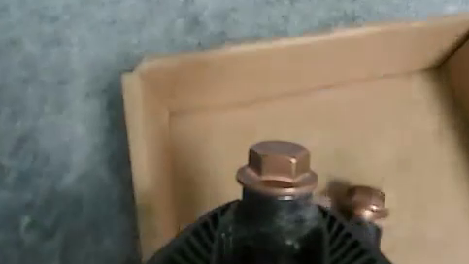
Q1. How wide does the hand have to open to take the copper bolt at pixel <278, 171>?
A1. 2.0 centimetres

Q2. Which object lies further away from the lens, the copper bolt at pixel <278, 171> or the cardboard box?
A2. the cardboard box

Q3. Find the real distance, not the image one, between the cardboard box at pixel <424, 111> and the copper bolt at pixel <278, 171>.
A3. 12.5 centimetres

